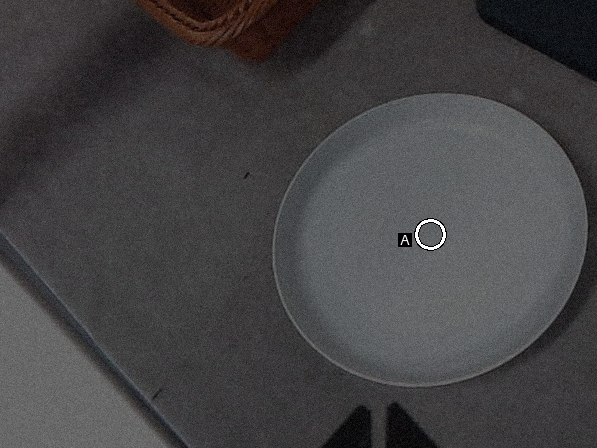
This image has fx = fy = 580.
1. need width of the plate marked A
187 millimetres
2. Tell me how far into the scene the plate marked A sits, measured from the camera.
354 millimetres
